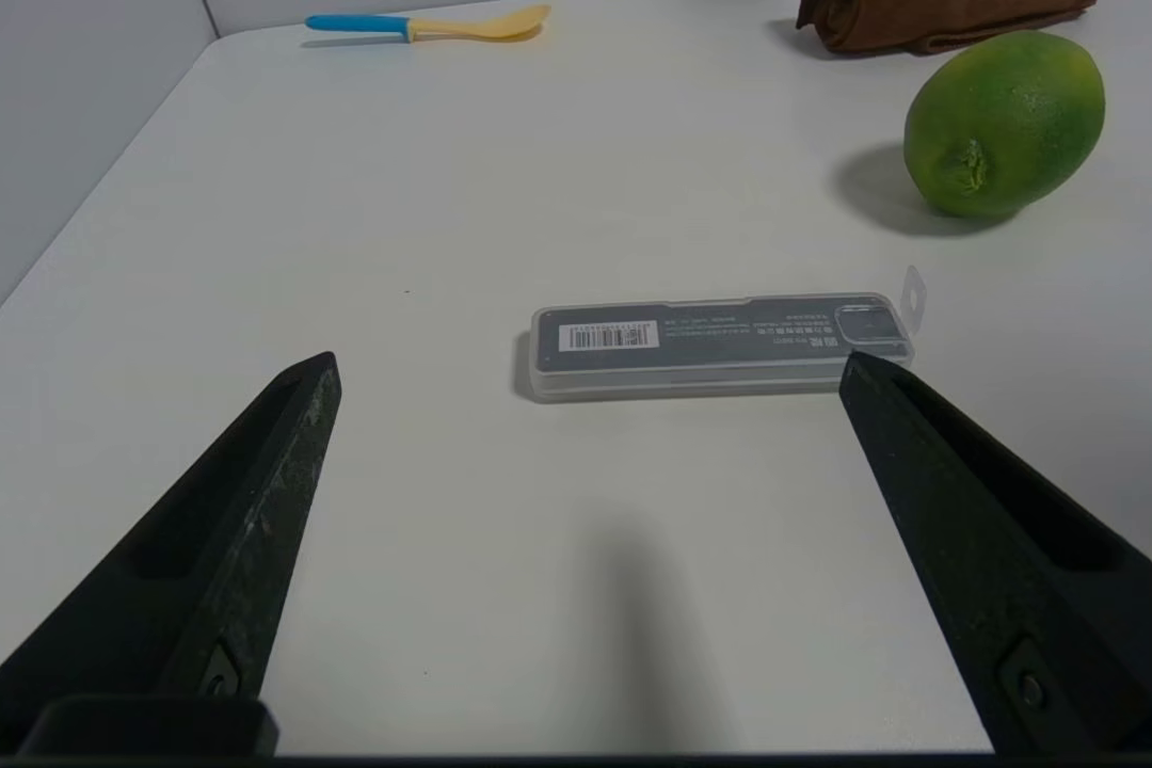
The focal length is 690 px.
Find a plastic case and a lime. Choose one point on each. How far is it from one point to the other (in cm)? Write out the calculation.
Plastic case: at (720, 344), depth ~ 22.9 cm
Lime: at (1003, 122), depth ~ 24.5 cm
Offset in the image plane ~ 13.4 cm
Depth offset = 24.5 - 22.9 = 1.6 cm
Straight-line distance = sqrt(offset in the image plane**2 + depth offset**2) = sqrt(13.4**2 + 1.6**2) = 13.5 cm
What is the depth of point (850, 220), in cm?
29.3
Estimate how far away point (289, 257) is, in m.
0.316
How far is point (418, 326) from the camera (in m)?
0.273
